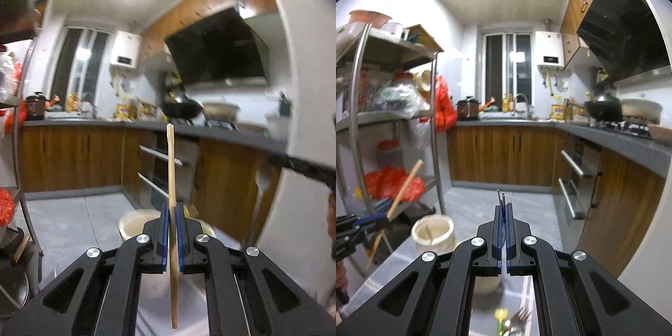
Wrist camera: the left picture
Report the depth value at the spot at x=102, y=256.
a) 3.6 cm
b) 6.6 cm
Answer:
b) 6.6 cm
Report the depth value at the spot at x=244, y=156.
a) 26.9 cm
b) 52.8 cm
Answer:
b) 52.8 cm
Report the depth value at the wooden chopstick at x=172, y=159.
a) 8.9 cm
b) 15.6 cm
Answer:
b) 15.6 cm
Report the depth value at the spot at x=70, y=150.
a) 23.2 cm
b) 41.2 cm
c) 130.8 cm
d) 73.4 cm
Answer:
c) 130.8 cm
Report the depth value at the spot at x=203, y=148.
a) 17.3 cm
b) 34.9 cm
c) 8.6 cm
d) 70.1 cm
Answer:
d) 70.1 cm
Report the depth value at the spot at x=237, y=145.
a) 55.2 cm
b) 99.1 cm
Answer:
a) 55.2 cm
